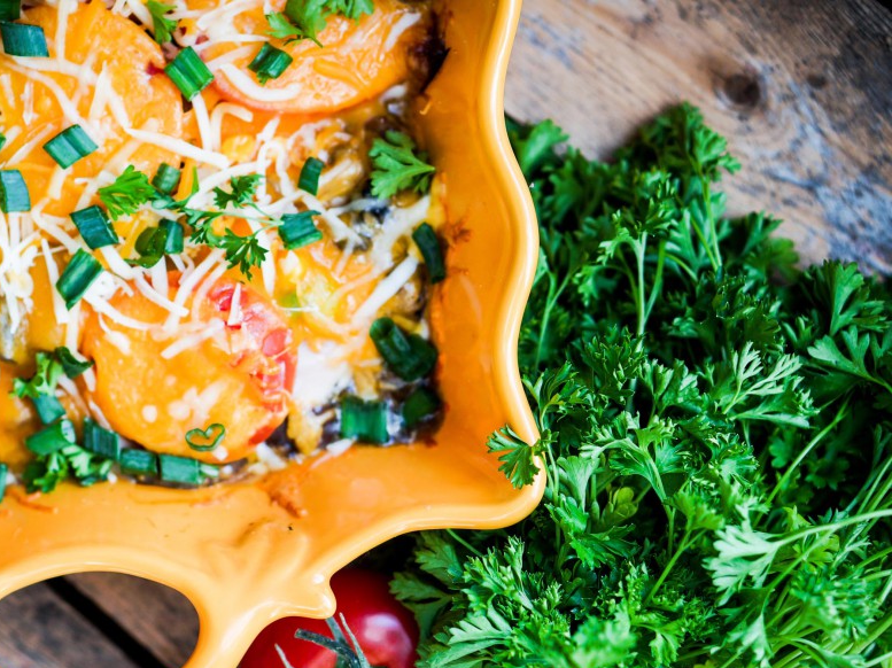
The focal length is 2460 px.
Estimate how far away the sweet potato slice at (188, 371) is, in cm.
68.4
